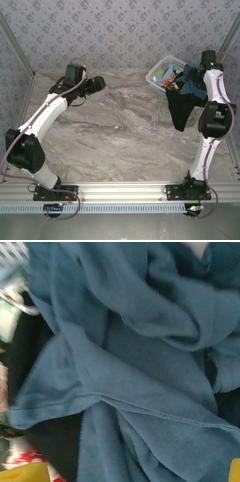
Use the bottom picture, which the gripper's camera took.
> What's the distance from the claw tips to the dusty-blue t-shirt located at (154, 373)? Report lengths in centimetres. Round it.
8 centimetres.
